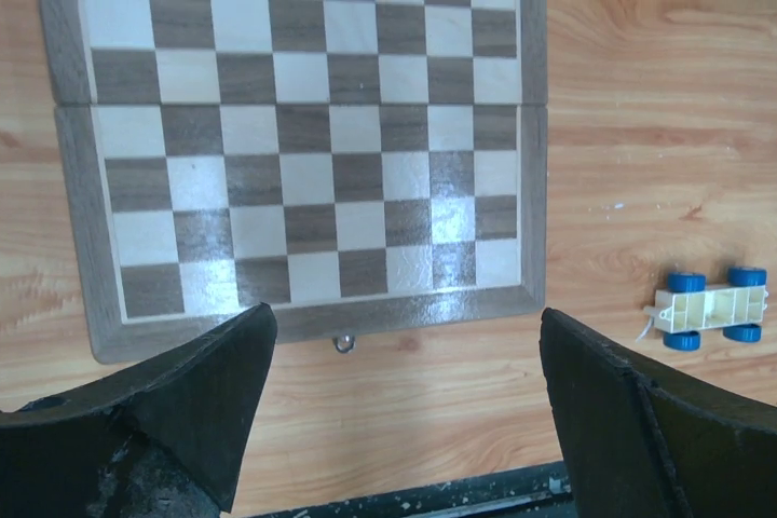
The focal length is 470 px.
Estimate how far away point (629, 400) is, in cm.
9.0
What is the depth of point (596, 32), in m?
0.343
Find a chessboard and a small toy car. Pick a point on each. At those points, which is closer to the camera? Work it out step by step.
Chessboard: pixel (303, 137), depth ≈ 27.7 cm
Small toy car: pixel (694, 307), depth ≈ 37.4 cm
Comparison: 27.7 < 37.4
Closer to the camera: chessboard
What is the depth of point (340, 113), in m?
0.280
